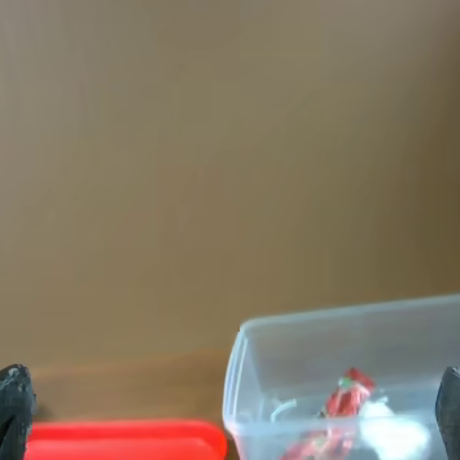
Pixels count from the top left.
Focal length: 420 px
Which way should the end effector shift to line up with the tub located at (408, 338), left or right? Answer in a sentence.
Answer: In the photo, the tub located at (408, 338) is found to the right of the gripper.
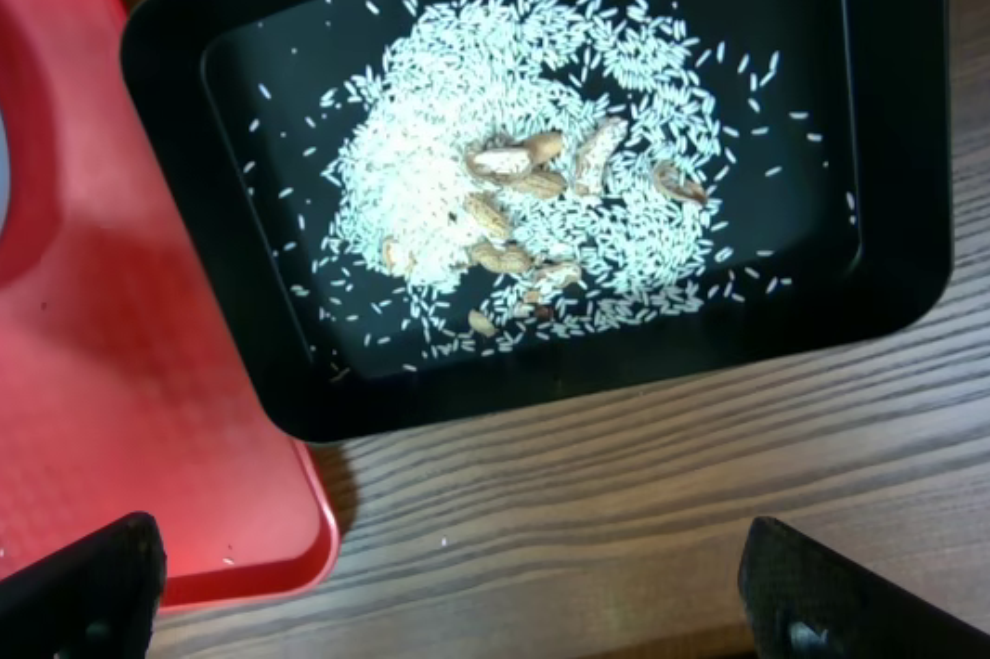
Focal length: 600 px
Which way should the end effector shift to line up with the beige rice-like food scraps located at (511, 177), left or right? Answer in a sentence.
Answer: In the photo, the beige rice-like food scraps located at (511, 177) is found to the right of the gripper.
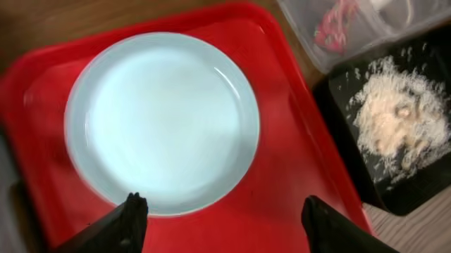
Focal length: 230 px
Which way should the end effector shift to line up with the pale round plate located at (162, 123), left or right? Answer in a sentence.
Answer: In the photo, the pale round plate located at (162, 123) is found to the left of the gripper.
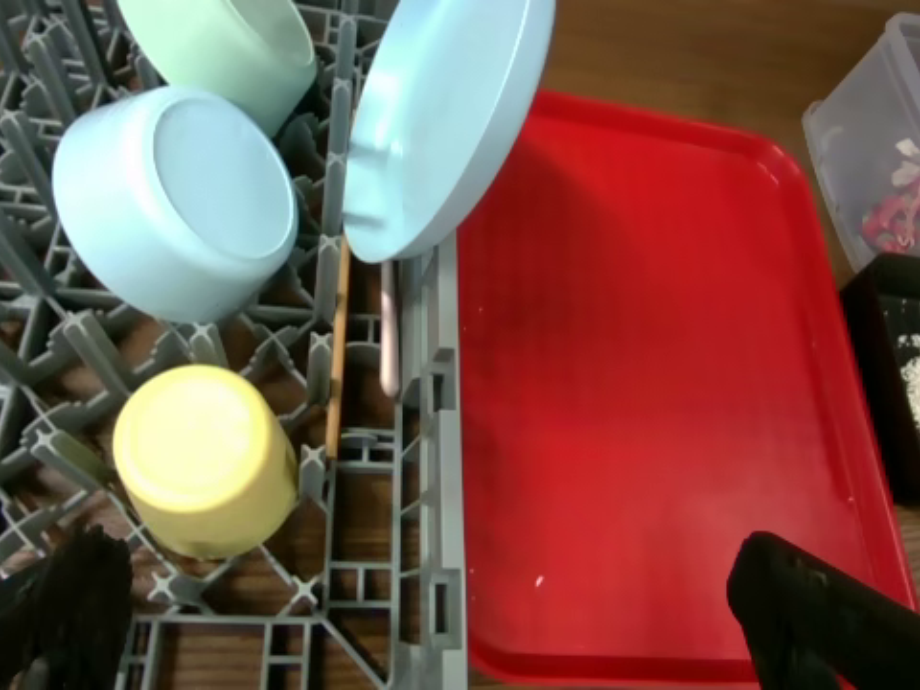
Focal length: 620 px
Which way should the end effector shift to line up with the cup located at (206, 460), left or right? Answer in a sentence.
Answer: In the photo, the cup located at (206, 460) is found to the left of the gripper.
